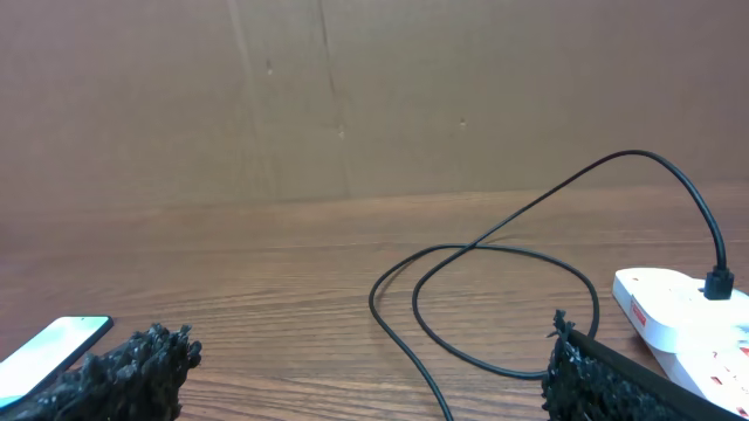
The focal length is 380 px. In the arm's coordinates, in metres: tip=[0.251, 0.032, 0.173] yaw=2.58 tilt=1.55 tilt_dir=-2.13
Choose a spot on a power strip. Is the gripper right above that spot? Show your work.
Power strip: at (693, 328)
Where the gripper would land: below the picture
Gap right in the picture ≈ 0.204 m
Gap up in the picture ≈ 0.127 m
Picture right, in the arm's axes = (cos(yaw), sin(yaw)) = (cos(2.58), sin(2.58)) = (-0.846, 0.533)
Picture up, in the arm's axes = (-sin(yaw), cos(yaw)) = (-0.533, -0.846)
Move = gap right * picture right + gap up * picture up = 0.204 * (-0.846, 0.533) + 0.127 * (-0.533, -0.846) = (-0.240, 0.001) m
New position = tip + move = (0.251, 0.032) + (-0.240, 0.001) = (0.011, 0.033) m
Length of the move = sqrt((-0.240)^2 + 0.001^2) = 0.240 m
Lined up (within 0.02 m)? 0.240 >= 0.02, so no
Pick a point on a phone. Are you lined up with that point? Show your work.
Phone: at (48, 354)
Where the gripper would land: below the picture
Gap right in the picture ≈ -0.352 m
Gap up in the picture ≈ 0.203 m
Picture right, in the arm's axes = (cos(yaw), sin(yaw)) = (cos(2.58), sin(2.58)) = (-0.846, 0.533)
Picture up, in the arm's axes = (-sin(yaw), cos(yaw)) = (-0.533, -0.846)
Move = gap right * picture right + gap up * picture up = -0.352 * (-0.846, 0.533) + 0.203 * (-0.533, -0.846) = (0.190, -0.359) m
New position = tip + move = (0.251, 0.032) + (0.190, -0.359) = (0.441, -0.327) m
Length of the move = sqrt(0.190^2 + (-0.359)^2) = 0.406 m
Lined up (within 0.02 m)? 0.406 >= 0.02, so no
